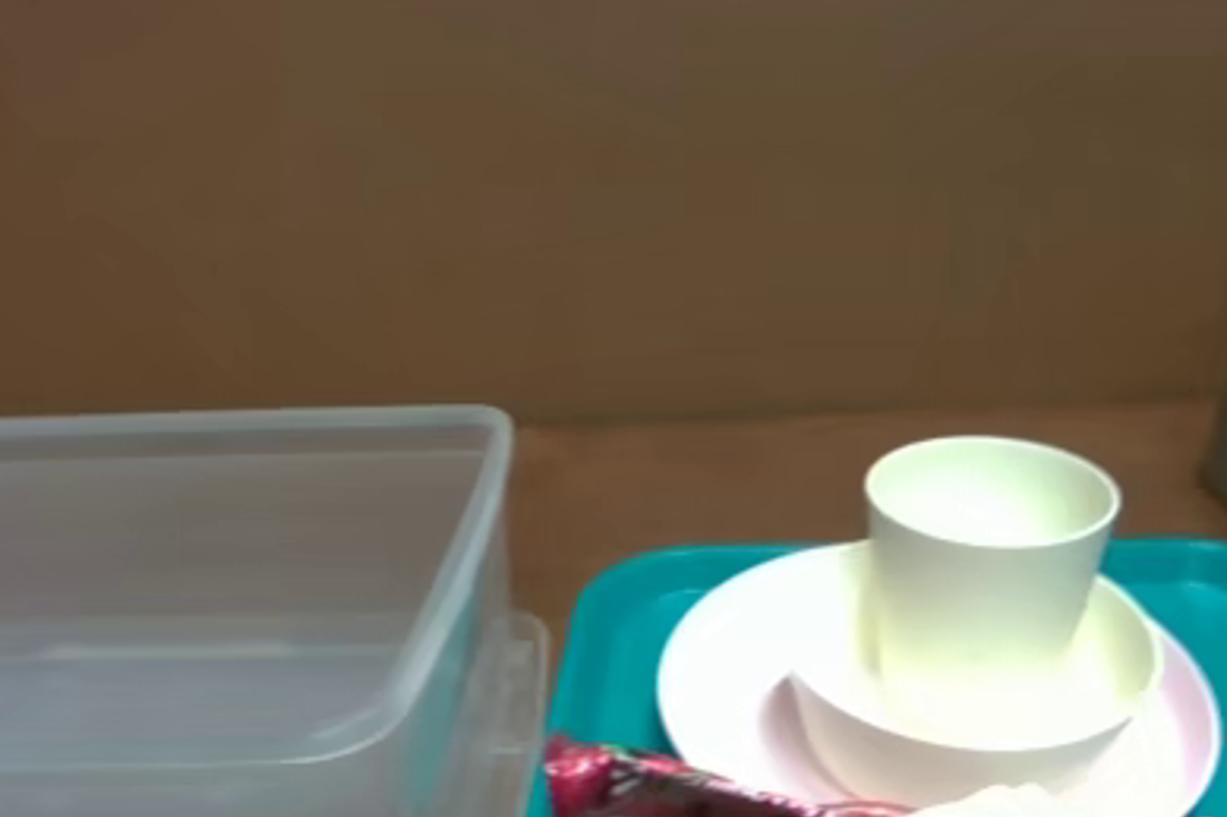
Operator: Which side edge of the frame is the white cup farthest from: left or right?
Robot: Left
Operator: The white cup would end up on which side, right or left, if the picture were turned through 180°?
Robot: Left
